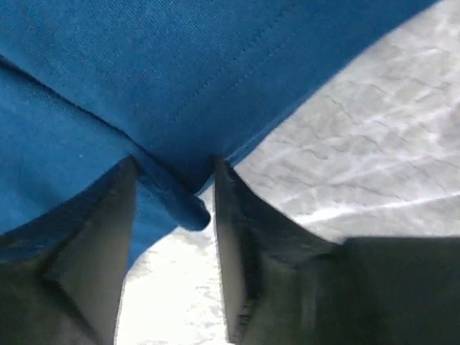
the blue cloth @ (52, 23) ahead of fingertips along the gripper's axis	0.018 meters.
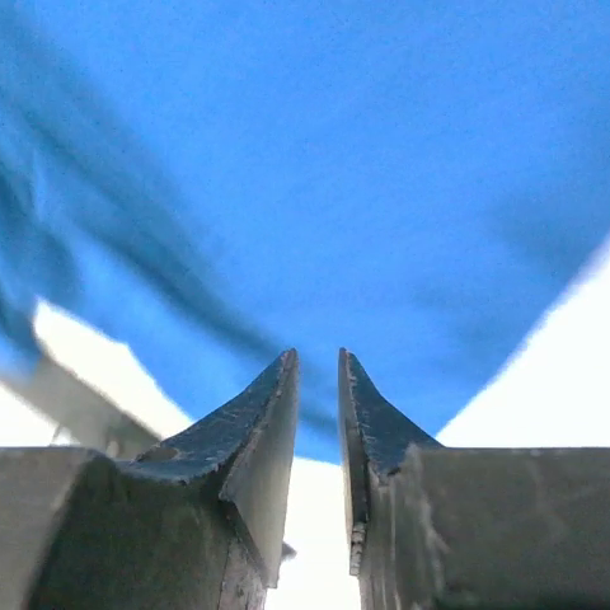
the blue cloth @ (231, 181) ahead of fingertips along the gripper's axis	0.127 meters.
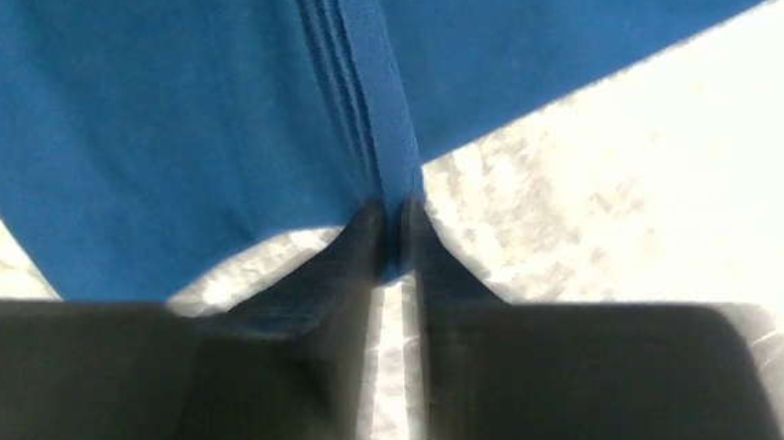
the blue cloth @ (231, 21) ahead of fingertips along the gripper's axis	0.073 meters.
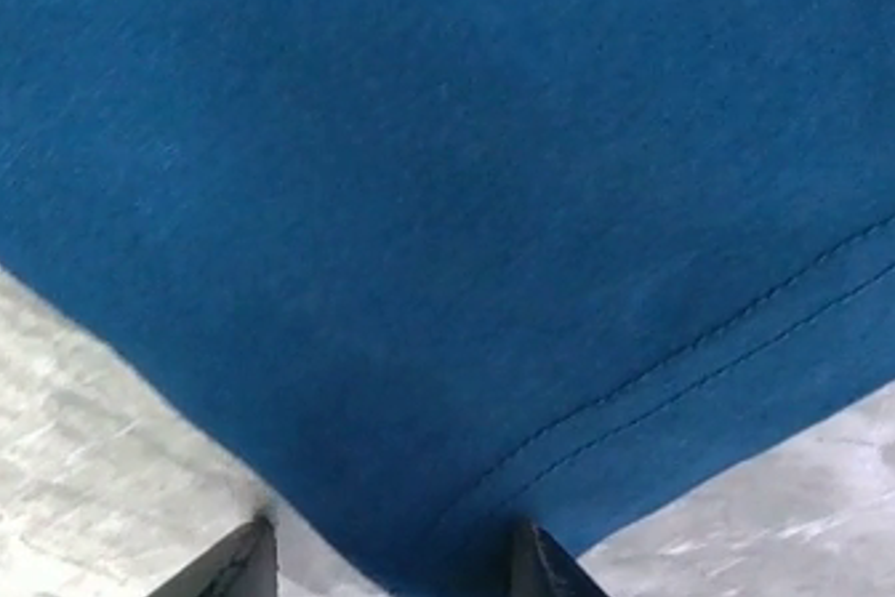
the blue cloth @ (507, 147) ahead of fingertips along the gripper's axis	0.012 meters.
